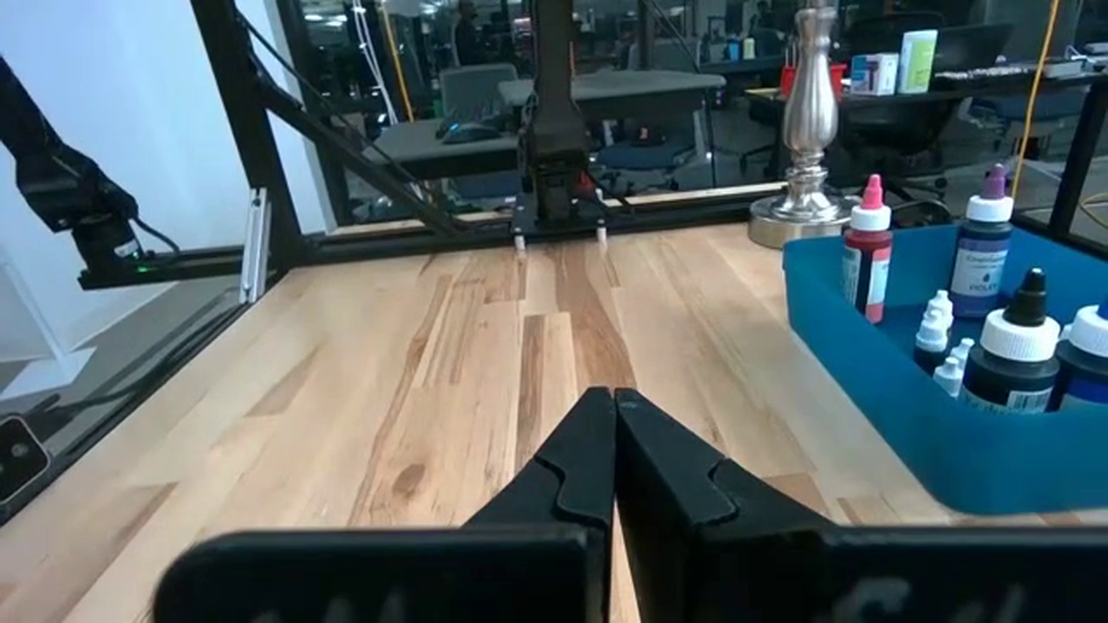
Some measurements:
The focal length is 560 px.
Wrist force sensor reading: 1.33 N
### Is the blue tray near (899, 414) or is the food coloring bottles near (985, 244) the farther one from the camera?
food coloring bottles

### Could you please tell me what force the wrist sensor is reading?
1.33 N

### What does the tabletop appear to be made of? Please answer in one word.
Wood

### Report the longest visible dimension of the food coloring bottles near (985, 244). In centimetres, please.
11.9

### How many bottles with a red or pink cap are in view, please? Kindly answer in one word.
One

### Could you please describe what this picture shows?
A black gripper is held over a mostly empty wooden tabletop, with a blue bin of small bottles on the right, a silver metallic stand at the back, and an office-like space behind the glass.

